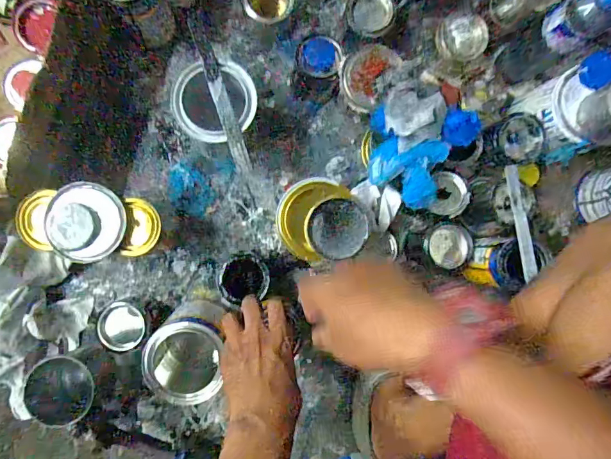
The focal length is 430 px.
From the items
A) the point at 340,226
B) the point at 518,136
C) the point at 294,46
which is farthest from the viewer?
the point at 294,46

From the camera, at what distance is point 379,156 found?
0.579 m

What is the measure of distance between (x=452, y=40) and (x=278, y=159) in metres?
0.310

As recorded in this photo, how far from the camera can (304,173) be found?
0.679m

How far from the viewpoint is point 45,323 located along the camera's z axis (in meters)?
0.610

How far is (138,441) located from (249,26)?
65.9 centimetres

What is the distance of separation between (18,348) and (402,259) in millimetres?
561

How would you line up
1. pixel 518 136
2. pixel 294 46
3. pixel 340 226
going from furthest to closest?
pixel 294 46, pixel 518 136, pixel 340 226

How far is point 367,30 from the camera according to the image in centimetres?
64.0

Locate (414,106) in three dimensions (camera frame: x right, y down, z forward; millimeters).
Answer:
(145, -164, 573)

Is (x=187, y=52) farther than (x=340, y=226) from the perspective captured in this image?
Yes

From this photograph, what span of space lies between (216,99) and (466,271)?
426mm

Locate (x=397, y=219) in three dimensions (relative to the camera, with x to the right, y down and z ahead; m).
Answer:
(0.130, -0.015, 0.607)

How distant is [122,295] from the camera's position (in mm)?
645

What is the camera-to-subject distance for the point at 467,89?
628 millimetres

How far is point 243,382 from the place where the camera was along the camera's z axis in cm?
44.0

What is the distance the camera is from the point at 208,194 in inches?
26.03

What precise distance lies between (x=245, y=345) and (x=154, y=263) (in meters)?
0.262

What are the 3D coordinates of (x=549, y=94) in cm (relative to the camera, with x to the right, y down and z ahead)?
(33.2, -18.5, 59.5)

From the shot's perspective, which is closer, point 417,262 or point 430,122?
point 430,122

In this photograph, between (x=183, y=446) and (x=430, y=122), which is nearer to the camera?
(x=430, y=122)

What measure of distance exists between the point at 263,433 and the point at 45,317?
16.29 inches

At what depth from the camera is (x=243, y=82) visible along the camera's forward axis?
53.8cm
